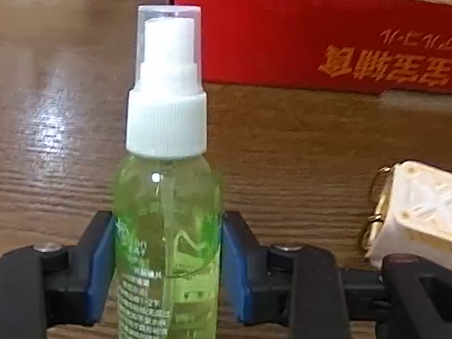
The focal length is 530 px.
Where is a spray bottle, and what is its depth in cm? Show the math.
Position in the image: (166, 192)
Opposite edges: (112, 189), (218, 187)
Apparent size = √((218 - 112)² + (189 - 187)²) = 106 px
Actual size ≈ 2.7 cm
Distance from the camera = focal length · actual size / apparent size = 530 · 2.7 / 106 = 13.5 cm
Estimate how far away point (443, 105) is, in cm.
30.4
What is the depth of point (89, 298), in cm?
9.8
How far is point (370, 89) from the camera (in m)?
0.31
